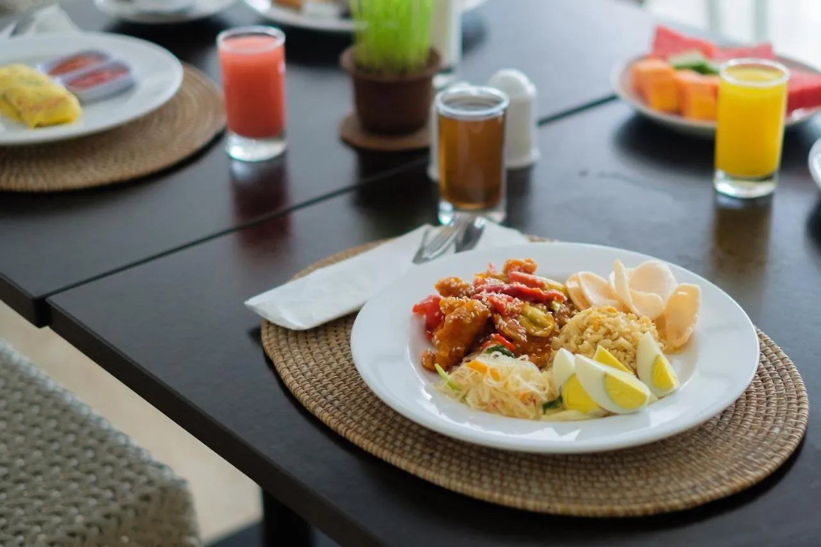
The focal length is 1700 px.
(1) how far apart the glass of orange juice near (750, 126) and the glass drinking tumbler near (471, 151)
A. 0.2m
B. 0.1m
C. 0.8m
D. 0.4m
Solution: A.
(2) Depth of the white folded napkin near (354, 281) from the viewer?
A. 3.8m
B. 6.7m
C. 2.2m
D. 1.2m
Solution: D.
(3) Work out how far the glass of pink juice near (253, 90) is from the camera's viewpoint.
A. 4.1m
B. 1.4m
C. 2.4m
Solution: B.
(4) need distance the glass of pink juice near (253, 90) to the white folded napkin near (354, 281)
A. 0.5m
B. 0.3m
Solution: B.
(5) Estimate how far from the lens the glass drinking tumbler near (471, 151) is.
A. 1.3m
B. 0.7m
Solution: A.
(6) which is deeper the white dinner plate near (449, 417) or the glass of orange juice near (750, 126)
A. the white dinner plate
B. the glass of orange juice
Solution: B.
